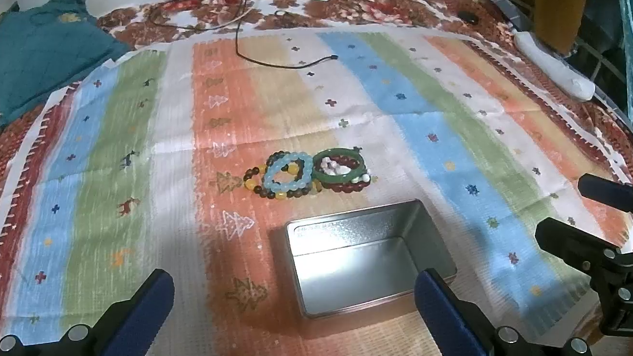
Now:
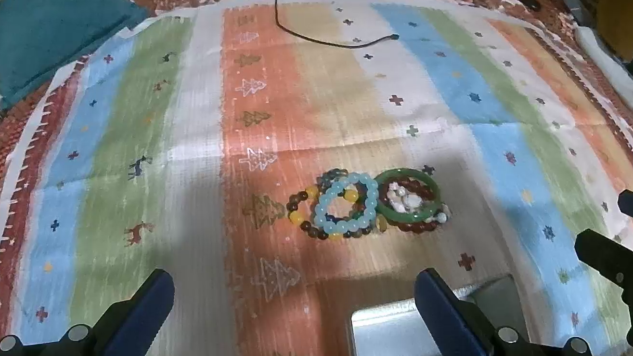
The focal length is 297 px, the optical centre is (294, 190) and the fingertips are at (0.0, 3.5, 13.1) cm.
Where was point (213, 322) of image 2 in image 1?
[185, 260]
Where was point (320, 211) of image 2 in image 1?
[268, 178]
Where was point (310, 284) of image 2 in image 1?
[261, 229]
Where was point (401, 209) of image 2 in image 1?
[332, 174]
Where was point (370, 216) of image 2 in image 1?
[307, 179]
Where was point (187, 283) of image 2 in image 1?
[166, 236]
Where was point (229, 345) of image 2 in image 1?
[198, 276]
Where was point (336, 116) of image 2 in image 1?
[282, 118]
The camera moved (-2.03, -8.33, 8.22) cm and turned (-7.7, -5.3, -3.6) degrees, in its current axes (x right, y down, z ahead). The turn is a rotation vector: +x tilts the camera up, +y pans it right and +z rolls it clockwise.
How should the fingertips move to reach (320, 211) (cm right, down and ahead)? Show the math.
Same point in image 1: (268, 178)
Lens distortion: small
With the camera's turn undone = (268, 178) rotated by (7.7, 5.3, 3.6) degrees = (297, 137)
Shift in y = 137 - 211 = -74 px
Pixels from centre = 137 - 190 = -53 px
Depth = (focal length * move down - pixels from centre * move ahead) / shift = (297 * (-8.33) - (-53) * 8.22) / (-74) = (-2474.01 - (-435.66)) / (-74) = -2038.35 / (-74) = 27.5 cm
Right of the camera = (x - centre x) * depth / focal length = (320 - 294) * 27.5 / 297 = 2.4 cm
Down from the camera = (y - centre y) * depth / focal length = (211 - 190) * 27.5 / 297 = 1.9 cm
Offset = (right, down, depth) - fingertips = (2.4, 1.9, 27.5) - (0.0, 3.5, 13.1) = (2.4, -1.6, 14.4) cm
Between the fingers? no
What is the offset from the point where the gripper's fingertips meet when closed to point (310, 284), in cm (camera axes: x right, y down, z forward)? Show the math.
Same point in image 1: (261, 229)
Lens distortion: small
With the camera's turn undone = (261, 229) rotated by (7.7, 5.3, 3.6) degrees = (288, 187)
Shift in y = 187 - 284 = -97 px
Pixels from centre = 187 - 190 = -3 px
Depth = (focal length * move down - pixels from centre * move ahead) / shift = (297 * (-8.33) - (-3) * 8.22) / (-97) = (-2474.01 - (-24.66)) / (-97) = -2449.35 / (-97) = 25.3 cm
Right of the camera ≈ 1.4 cm
Down from the camera ≈ 8.4 cm
Offset = (right, down, depth) - fingertips = (1.4, 8.4, 25.3) - (0.0, 3.5, 13.1) = (1.4, 4.9, 12.2) cm
Between the fingers? no
